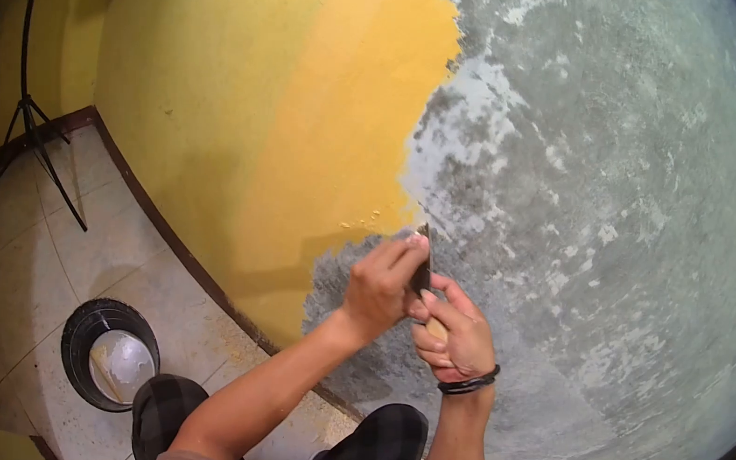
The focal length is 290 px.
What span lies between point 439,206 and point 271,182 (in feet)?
0.91

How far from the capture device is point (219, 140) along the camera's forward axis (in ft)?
1.54

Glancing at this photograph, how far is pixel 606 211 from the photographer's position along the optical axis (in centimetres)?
24.5

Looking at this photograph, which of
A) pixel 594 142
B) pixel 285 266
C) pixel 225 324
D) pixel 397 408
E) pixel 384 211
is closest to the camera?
pixel 594 142

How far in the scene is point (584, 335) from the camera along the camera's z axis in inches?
12.40

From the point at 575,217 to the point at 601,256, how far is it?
6.8 centimetres

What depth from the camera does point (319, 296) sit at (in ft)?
1.71

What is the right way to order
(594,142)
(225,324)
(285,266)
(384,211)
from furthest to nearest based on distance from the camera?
(225,324)
(285,266)
(384,211)
(594,142)

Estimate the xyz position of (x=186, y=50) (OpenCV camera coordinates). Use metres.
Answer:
(-0.371, -0.374, 0.417)

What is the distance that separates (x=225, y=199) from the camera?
0.53 meters

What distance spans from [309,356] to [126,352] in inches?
20.50

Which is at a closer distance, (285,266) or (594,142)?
(594,142)

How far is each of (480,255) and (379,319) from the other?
0.493 ft

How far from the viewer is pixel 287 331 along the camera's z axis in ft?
2.03

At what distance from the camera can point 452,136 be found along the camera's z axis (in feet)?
0.98

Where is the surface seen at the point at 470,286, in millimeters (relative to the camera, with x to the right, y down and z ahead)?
(141, 78, 373)

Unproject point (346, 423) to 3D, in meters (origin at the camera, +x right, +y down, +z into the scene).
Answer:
(-0.061, 0.583, 0.724)

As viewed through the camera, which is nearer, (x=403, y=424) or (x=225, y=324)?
(x=403, y=424)

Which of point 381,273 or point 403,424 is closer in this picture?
point 381,273

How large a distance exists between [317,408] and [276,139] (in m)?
0.72

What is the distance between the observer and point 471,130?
287 millimetres

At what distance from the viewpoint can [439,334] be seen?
283mm

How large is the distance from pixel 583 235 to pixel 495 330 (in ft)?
0.64
